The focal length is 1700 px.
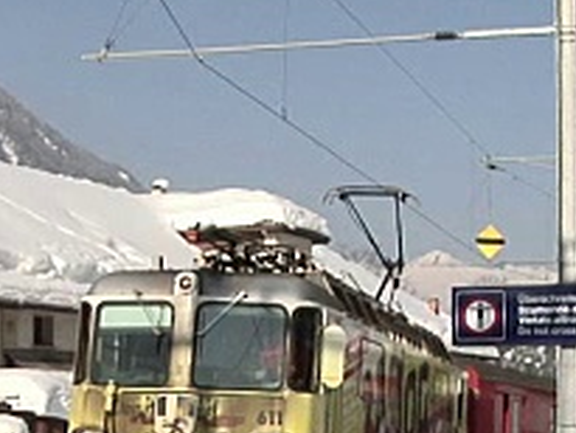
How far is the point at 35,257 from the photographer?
46323mm

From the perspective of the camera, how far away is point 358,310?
61.7 ft

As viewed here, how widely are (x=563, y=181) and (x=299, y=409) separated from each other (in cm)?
383

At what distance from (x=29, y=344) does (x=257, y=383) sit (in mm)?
28252

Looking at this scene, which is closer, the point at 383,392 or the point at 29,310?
the point at 383,392

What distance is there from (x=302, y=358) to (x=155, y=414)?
1523mm

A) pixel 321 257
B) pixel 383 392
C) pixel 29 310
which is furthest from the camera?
pixel 321 257

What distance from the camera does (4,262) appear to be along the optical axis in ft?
148

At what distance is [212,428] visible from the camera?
16629 millimetres

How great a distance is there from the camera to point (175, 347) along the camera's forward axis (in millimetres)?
17035

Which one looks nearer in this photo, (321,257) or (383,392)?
(383,392)

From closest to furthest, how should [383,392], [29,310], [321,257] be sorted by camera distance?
[383,392]
[29,310]
[321,257]

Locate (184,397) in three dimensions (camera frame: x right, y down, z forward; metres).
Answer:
(-1.01, 1.77, 16.71)

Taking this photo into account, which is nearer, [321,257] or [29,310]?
[29,310]

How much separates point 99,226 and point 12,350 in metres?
13.1

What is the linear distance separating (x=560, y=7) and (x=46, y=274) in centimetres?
2995

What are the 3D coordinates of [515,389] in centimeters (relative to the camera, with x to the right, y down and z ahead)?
(410, 311, 3044)

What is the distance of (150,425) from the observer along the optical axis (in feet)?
55.0

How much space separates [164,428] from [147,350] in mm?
861

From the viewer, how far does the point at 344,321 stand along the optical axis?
17.6 meters

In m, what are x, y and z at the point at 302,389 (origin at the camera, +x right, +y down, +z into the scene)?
(0.13, 1.68, 16.56)

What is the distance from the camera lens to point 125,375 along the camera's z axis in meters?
17.1

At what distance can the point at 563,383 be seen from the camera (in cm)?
1818
